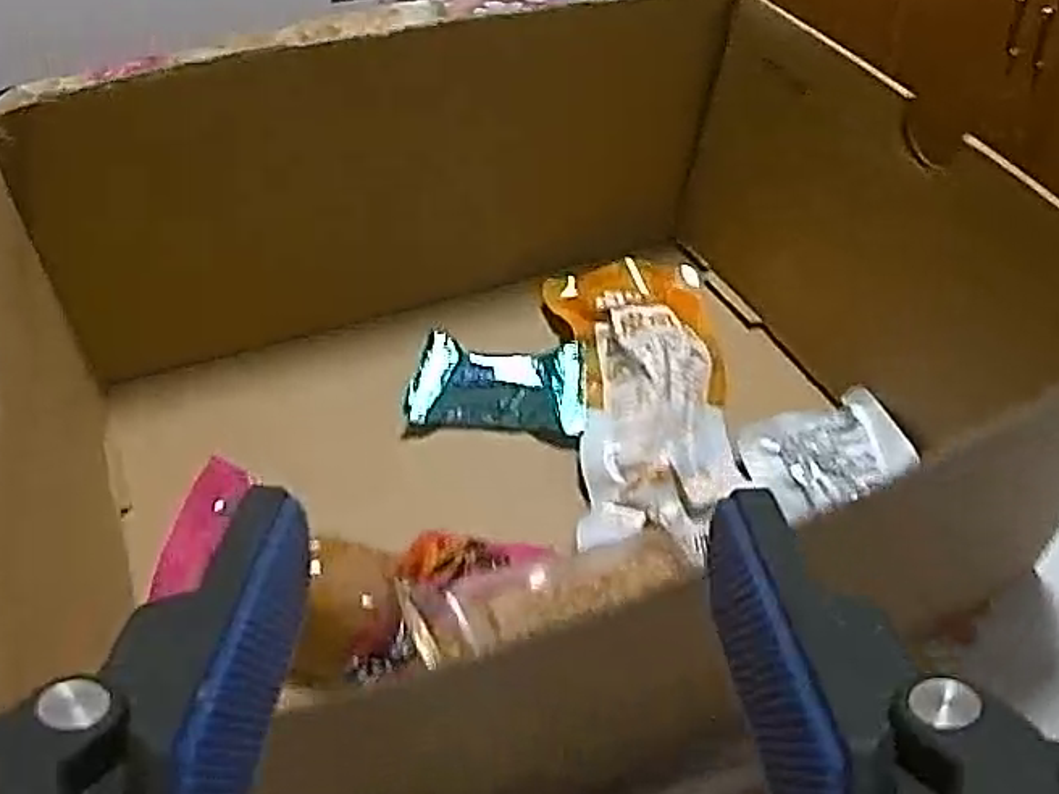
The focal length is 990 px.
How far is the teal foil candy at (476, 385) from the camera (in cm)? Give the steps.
Real span ~ 6.3 cm
Endpoints: (412, 380), (582, 394)
Span in pixels = sqrt((582 - 412)**2 + (394 - 380)**2) = 171 px
Distance from the camera = focal length * real span / span in pixels = 990 * 6.3 / 171 = 36.5 cm
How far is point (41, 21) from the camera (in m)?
1.856
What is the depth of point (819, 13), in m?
1.829
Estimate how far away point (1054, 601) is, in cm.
29.5
